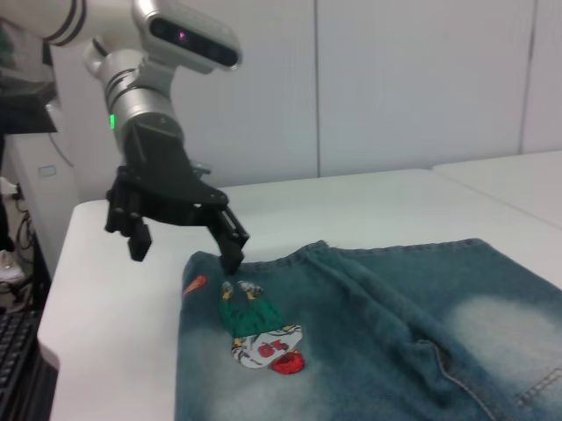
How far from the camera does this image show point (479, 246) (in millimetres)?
601

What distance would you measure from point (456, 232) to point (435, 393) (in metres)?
0.325

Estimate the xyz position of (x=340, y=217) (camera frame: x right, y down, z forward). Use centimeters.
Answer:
(7.4, 0.7, 73.4)

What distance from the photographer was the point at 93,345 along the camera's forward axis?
0.459 m

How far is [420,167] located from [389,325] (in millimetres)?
581

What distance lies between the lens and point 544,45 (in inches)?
36.30

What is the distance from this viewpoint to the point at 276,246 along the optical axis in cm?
64.4

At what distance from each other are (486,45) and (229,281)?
0.643m

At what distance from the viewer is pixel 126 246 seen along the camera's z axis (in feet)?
2.157

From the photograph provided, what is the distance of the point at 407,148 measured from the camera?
37.16 inches

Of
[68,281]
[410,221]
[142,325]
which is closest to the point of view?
[142,325]

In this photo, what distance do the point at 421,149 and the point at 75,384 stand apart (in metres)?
0.714

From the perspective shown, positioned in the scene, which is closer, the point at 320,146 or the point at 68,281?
the point at 68,281

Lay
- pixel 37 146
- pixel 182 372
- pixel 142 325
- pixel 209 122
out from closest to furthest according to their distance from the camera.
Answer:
pixel 182 372 < pixel 142 325 < pixel 209 122 < pixel 37 146

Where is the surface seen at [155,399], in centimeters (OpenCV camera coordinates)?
(-9.6, 13.7, 39.2)

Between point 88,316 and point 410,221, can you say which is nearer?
point 88,316

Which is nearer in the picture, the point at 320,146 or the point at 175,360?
the point at 175,360

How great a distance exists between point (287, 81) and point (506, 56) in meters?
0.381

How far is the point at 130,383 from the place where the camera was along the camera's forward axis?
409 millimetres

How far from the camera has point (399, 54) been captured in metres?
0.877

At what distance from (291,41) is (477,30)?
0.315m

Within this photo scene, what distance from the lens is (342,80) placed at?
0.874m

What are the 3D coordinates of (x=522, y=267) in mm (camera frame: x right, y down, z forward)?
(245, 57, 556)
